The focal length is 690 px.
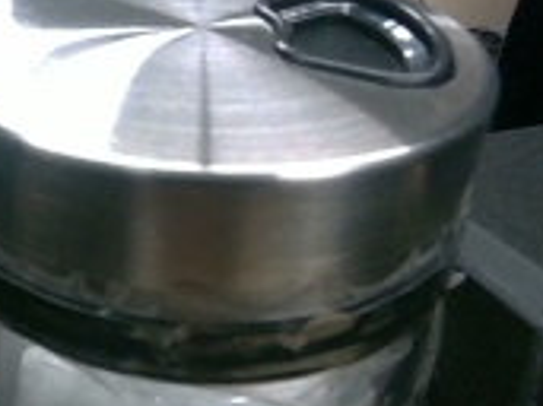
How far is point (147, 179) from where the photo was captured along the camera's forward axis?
52 mm

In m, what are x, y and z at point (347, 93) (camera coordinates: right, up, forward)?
(0.006, 0.010, 0.065)

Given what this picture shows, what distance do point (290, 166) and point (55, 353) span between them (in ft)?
0.090

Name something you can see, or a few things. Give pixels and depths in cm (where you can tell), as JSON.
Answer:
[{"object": "steel lid", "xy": [207, 176], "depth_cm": 5.3}, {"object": "black ring handle", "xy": [357, 30]}]

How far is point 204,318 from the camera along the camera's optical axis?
5.8 cm

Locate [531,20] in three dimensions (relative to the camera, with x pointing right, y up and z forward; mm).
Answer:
(480, 348, 1440)

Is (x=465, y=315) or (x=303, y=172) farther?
(x=465, y=315)

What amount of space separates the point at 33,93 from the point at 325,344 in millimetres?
34

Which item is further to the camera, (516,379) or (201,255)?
(516,379)

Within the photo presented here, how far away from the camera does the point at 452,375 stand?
0.295 ft

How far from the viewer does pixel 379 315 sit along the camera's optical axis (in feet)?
0.217

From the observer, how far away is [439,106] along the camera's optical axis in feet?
0.215

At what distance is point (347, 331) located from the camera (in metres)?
0.064

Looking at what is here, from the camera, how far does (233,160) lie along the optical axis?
0.054m

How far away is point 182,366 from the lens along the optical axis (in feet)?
0.198

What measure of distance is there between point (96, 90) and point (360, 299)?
1.17 inches

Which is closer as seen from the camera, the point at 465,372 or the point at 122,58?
the point at 122,58
